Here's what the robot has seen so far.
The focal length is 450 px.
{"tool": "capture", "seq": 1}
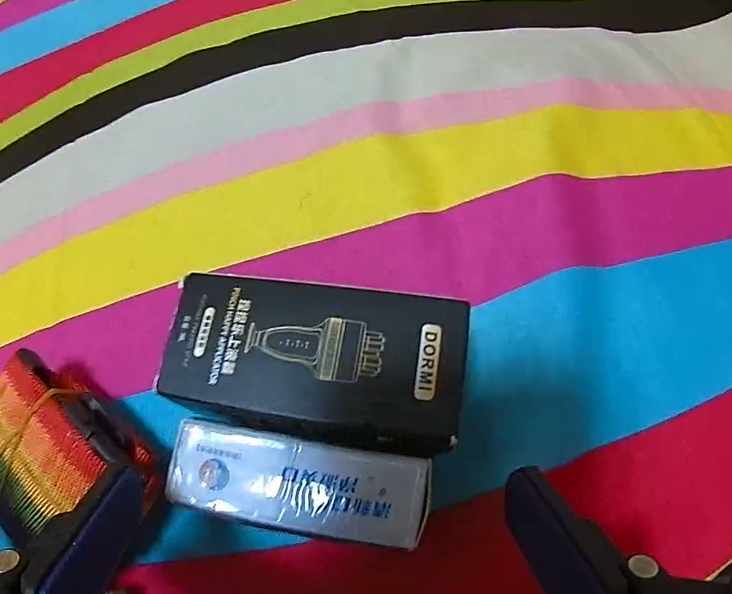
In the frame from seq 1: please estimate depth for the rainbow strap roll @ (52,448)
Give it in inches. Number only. 4.3
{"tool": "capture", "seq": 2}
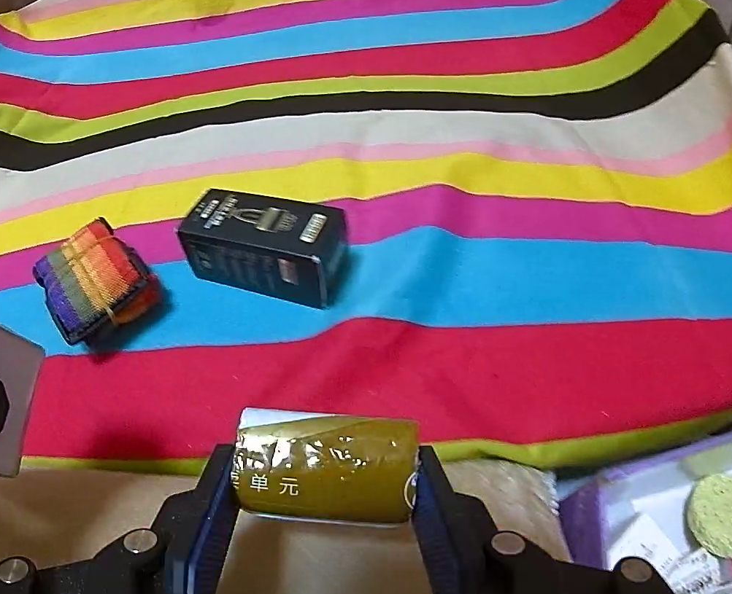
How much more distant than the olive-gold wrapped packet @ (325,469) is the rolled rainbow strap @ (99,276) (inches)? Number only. 4.4
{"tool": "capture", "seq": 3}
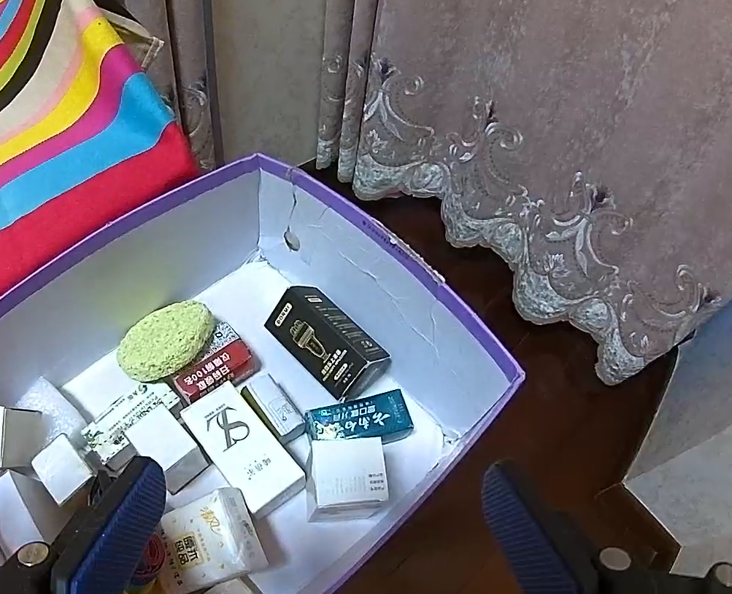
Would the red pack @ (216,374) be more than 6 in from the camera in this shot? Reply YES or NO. YES
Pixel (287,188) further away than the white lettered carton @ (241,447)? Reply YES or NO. YES
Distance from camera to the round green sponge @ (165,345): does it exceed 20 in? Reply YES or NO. NO
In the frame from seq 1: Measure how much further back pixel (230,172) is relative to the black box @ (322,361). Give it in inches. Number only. 3.2
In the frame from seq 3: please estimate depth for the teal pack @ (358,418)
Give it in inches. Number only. 11.8
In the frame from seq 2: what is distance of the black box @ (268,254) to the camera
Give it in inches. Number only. 8.4
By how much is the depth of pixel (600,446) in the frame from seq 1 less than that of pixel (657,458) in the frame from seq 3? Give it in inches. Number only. 22.1
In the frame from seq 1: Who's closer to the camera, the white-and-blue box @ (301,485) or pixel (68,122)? white-and-blue box @ (301,485)
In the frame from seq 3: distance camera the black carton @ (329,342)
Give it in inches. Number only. 12.7
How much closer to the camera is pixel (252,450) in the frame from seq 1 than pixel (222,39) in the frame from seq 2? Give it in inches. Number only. 14.3
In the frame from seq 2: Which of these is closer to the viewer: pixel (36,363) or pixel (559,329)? pixel (36,363)
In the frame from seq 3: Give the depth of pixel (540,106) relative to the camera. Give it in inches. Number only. 28.5
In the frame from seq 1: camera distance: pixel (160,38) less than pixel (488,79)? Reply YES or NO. NO
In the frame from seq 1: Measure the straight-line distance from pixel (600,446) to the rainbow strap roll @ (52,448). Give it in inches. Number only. 7.1
